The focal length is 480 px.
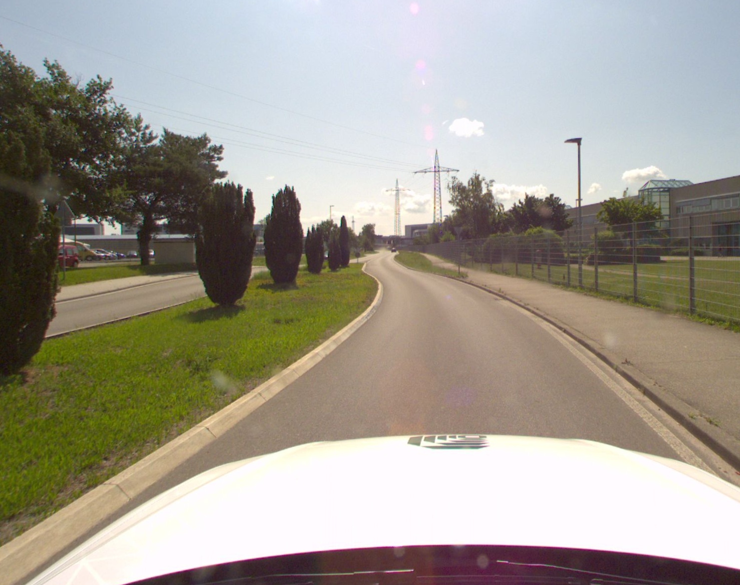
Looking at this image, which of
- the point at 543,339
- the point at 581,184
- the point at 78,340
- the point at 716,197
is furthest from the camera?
the point at 716,197

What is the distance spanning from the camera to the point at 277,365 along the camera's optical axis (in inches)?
262

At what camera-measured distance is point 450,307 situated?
1342cm

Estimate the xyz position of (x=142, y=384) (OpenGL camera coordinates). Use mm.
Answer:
(-2485, -986, -5990)

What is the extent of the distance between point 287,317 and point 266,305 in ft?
9.35

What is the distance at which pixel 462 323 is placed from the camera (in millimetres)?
10505

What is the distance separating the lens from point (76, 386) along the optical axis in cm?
588

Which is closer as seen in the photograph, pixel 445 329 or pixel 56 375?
pixel 56 375

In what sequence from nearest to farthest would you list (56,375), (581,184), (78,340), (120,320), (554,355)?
(56,375) → (554,355) → (78,340) → (120,320) → (581,184)

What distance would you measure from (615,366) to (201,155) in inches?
1514

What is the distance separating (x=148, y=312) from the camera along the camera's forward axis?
500 inches

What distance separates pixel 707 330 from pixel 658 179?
7612 cm

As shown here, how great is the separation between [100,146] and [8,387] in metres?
32.5

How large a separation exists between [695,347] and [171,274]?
102 feet

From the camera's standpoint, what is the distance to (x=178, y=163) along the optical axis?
1459 inches

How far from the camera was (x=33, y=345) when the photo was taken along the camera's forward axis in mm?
6373

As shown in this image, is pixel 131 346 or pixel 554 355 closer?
pixel 554 355

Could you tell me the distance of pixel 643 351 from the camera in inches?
252

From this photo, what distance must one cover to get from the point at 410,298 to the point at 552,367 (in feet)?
32.2

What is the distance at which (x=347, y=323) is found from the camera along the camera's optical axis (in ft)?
33.3

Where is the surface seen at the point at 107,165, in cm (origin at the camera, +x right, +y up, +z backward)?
(-1822, 898, -3681)

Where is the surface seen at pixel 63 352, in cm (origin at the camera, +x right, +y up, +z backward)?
(-442, -83, -799)
